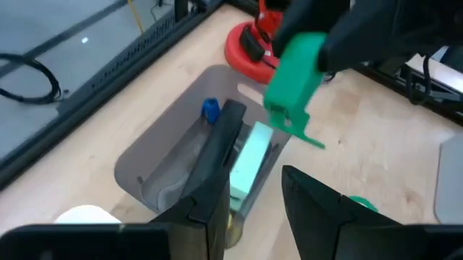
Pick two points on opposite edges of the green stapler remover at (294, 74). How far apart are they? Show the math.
Actual size ≈ 4.1 cm
Edges: (293, 134), (295, 36)
Size in the image = sqrt((295 - 293)^2 + (134 - 36)^2) = 98 px
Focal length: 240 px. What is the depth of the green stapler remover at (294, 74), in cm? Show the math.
Distance = focal length * actual size / size in the image = 240 * 4.1 / 98 = 10.0 cm
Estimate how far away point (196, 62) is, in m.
0.410
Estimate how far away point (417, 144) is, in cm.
40.9
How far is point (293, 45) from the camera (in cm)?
9.6
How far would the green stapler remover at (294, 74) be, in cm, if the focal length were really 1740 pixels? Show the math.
Distance = focal length * actual size / size in the image = 1740 * 4.1 / 98 = 72.8 cm
